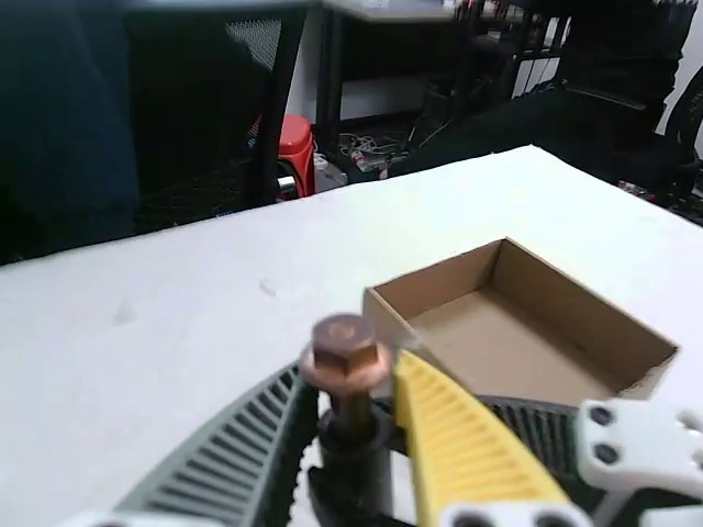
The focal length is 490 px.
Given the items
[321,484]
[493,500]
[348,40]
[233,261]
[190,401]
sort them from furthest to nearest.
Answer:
1. [348,40]
2. [233,261]
3. [190,401]
4. [321,484]
5. [493,500]

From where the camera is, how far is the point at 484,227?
64.1cm

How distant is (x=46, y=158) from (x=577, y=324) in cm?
60.0

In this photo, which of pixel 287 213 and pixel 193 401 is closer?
pixel 193 401

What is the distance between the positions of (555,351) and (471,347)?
76mm

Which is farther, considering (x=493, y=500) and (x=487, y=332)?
(x=487, y=332)

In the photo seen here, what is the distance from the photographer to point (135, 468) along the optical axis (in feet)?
1.09

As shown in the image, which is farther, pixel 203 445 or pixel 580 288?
pixel 580 288

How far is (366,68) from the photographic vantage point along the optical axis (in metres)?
2.42

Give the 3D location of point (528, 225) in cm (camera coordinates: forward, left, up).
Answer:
(65.4, -23.1, 5.3)

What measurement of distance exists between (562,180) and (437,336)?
17.28 inches

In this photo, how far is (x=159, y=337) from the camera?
440mm

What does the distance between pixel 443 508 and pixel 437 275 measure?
1.291ft

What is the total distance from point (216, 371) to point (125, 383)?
70 mm

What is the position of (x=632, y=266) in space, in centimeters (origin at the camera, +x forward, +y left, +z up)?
(59.2, -33.1, 0.0)

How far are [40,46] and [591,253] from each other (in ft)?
2.17

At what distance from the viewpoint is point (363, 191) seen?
688 mm

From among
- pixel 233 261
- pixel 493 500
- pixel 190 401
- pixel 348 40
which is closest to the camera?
pixel 493 500

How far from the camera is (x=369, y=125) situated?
2.65 meters

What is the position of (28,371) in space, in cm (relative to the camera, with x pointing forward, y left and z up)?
(40.1, 26.3, -8.5)

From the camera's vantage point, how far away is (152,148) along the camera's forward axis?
70.6 cm

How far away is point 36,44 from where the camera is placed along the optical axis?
51.3 cm

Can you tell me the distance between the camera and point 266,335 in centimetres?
44.5
